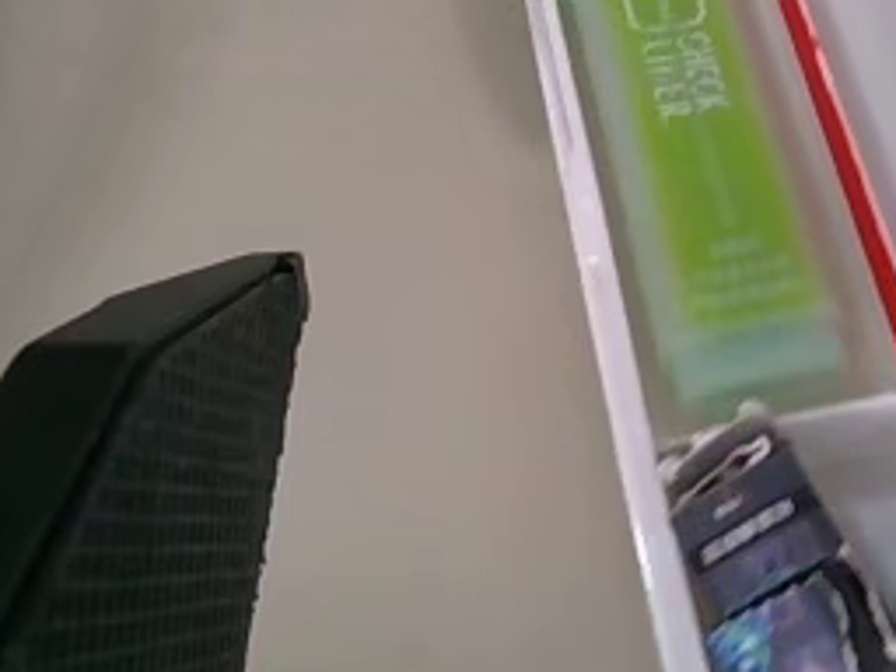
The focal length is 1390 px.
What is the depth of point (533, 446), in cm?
18.1
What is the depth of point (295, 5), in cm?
22.6
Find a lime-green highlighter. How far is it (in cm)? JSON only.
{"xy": [743, 313], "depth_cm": 17.3}
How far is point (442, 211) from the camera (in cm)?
20.2
